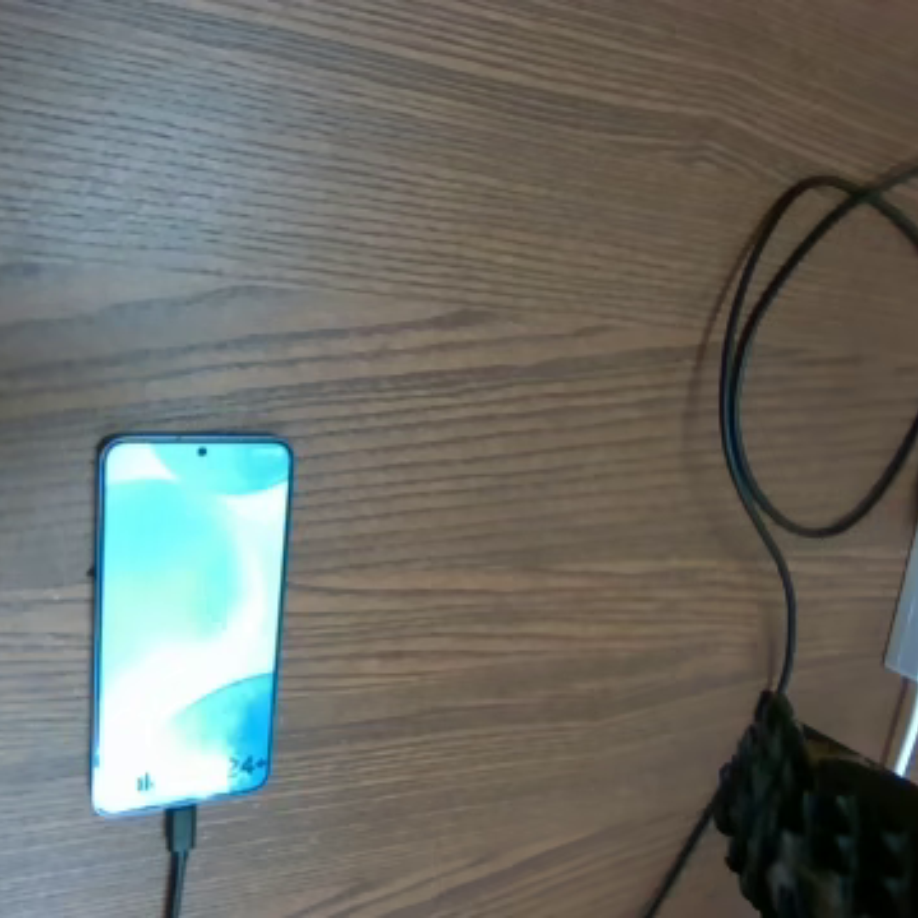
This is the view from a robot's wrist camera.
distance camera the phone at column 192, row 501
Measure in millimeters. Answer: 319 millimeters
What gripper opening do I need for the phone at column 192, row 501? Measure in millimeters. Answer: 74 millimeters
